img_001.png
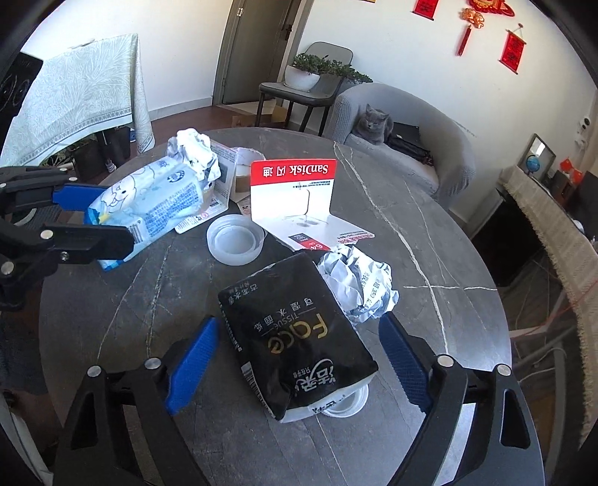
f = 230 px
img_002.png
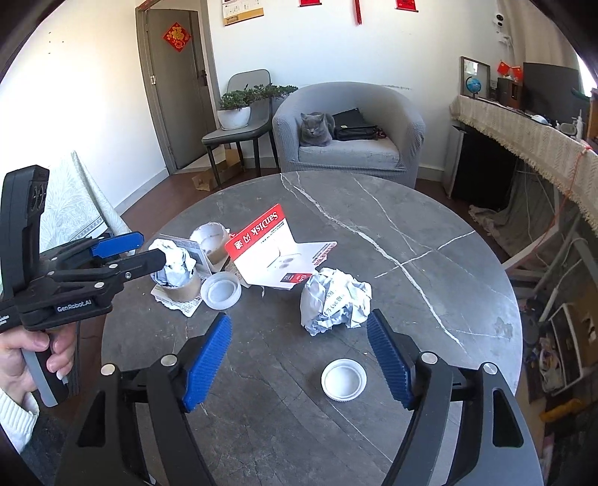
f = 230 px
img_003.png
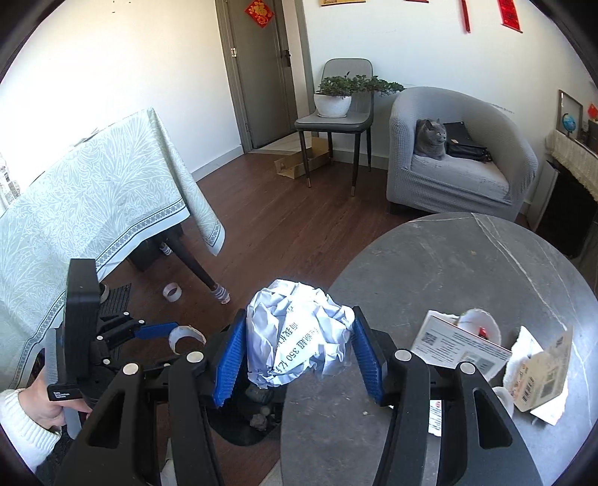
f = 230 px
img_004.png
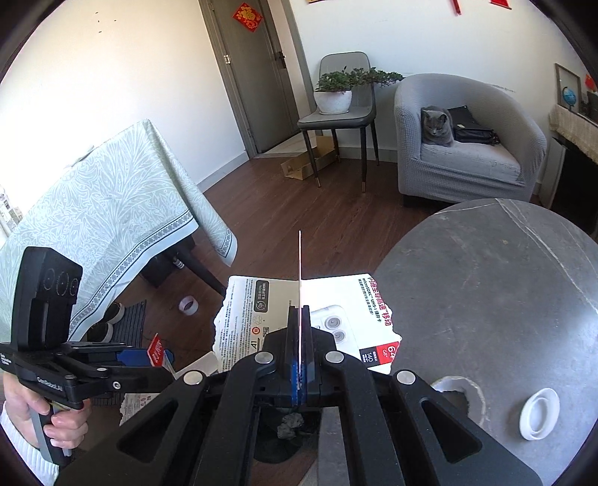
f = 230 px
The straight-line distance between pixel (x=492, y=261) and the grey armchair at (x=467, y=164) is 80.4 centimetres.
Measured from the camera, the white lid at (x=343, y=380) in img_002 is 14.4 centimetres away.
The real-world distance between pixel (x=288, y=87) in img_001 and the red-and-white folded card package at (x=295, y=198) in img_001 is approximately 140.8 centimetres.
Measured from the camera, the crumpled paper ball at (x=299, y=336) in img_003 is 9.1 centimetres away.
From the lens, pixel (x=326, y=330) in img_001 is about 9.5 centimetres away.
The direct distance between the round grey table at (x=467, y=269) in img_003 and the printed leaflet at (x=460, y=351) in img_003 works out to 12.3 centimetres.
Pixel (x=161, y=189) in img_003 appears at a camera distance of 43.3 centimetres.
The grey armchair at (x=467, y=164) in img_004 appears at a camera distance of 69.4 centimetres.
